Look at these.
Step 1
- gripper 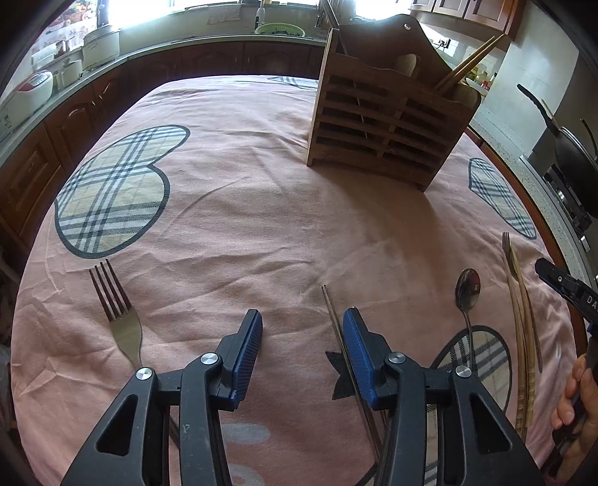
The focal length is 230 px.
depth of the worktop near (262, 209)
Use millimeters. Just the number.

173

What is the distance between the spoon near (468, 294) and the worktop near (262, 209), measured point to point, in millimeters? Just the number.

182

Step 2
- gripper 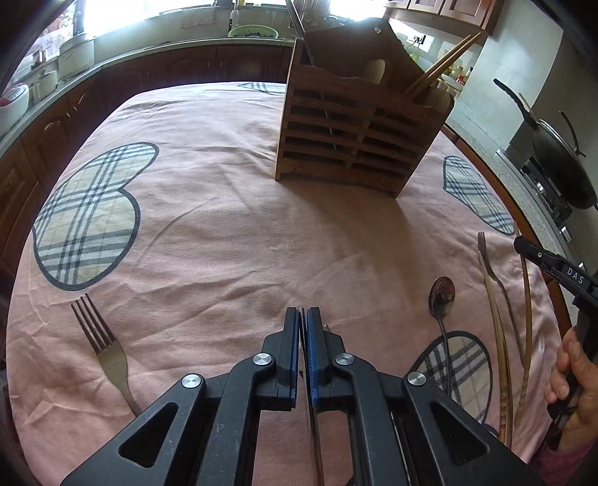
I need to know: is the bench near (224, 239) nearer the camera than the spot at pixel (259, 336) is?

No.

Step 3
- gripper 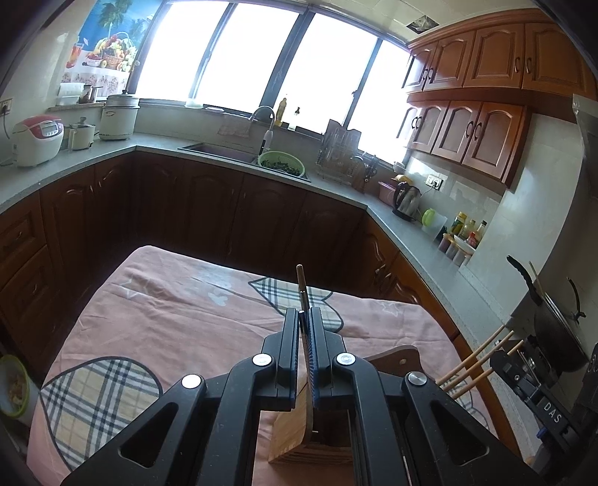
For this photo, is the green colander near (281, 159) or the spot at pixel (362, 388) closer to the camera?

spot at pixel (362, 388)

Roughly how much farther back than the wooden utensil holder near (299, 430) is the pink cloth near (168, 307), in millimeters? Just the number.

181

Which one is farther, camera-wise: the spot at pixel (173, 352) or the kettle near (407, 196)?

kettle near (407, 196)

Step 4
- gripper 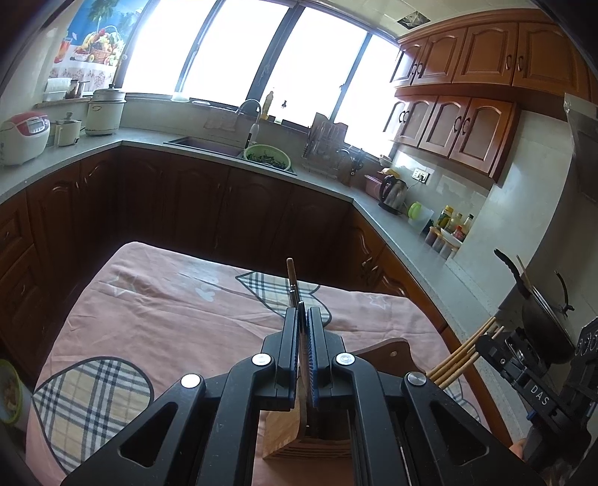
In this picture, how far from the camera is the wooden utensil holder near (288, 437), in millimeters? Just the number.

139

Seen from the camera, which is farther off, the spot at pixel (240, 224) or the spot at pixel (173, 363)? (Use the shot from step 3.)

spot at pixel (240, 224)

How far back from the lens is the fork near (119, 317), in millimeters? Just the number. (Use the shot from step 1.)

109

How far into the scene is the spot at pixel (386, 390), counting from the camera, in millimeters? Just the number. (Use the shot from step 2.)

62

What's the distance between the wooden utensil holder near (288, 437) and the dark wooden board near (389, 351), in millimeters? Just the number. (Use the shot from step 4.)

110

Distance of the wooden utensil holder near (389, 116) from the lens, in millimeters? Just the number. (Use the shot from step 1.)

165

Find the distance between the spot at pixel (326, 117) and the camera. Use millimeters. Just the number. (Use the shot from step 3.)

1634

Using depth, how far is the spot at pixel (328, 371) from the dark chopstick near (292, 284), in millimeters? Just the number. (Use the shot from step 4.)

80

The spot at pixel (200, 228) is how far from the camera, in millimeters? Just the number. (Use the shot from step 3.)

1261

